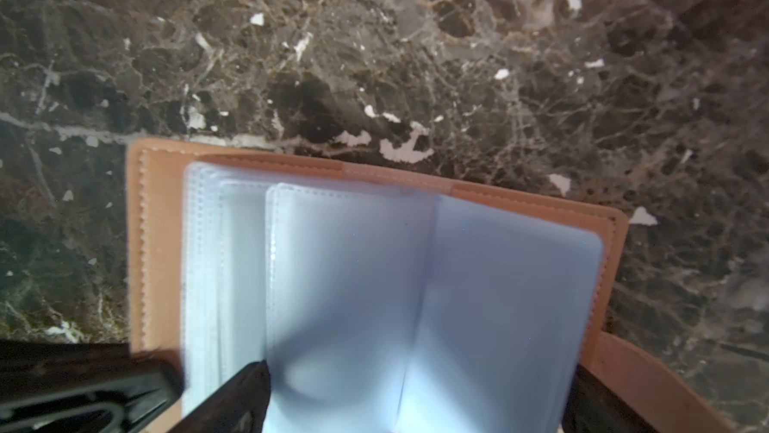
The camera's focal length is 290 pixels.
The displacement from the fingertips to the tan leather-look folding card holder @ (150, 298) in the end-effector frame is 75mm to the left, 29mm up and 1mm forward.
